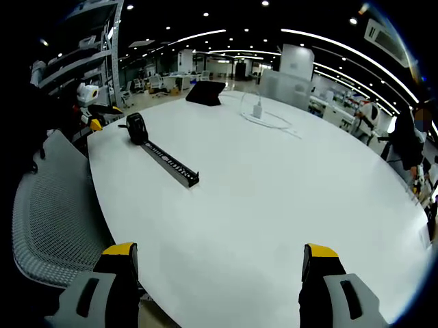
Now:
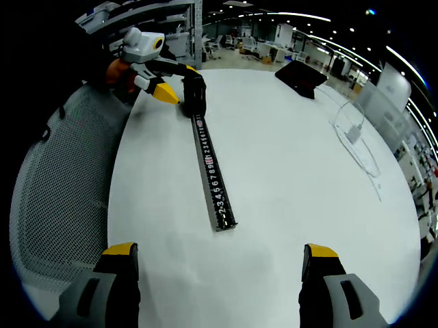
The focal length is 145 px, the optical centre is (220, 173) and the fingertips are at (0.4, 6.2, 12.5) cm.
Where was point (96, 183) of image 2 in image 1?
[80, 201]
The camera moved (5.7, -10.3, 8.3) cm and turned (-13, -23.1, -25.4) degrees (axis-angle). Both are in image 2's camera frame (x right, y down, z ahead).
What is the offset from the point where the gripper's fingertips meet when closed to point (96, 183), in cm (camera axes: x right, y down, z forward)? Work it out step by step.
In image 1: (80, 201)
Lens distortion: too large to triangulate
Depth by eye ≈ 19.1 cm
Right of the camera ≈ -22.3 cm
Down from the camera ≈ 1.9 cm
Offset = (right, down, depth) - fingertips = (-22.3, 1.9, 19.1) - (0.4, 6.2, 12.5) = (-22.7, -4.3, 6.6) cm
Would the fingertips close on that exact spot? no
